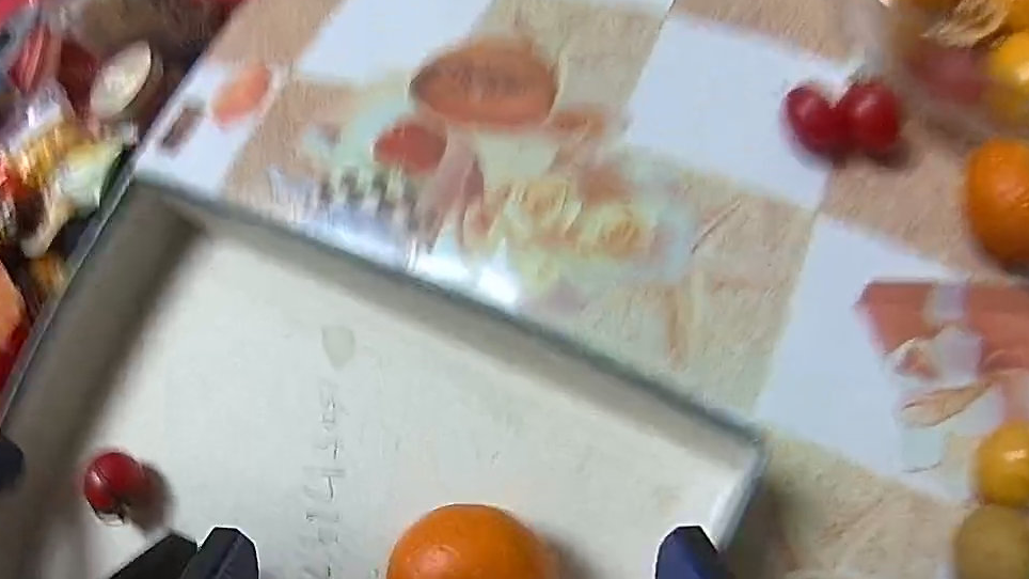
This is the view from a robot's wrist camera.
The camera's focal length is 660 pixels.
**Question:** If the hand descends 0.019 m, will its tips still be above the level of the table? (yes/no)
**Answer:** Yes

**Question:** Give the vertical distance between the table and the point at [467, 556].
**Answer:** It's 0.036 m up.

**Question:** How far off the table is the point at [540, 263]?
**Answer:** It's 0.000 m up.

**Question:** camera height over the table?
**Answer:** It's 0.169 m up.

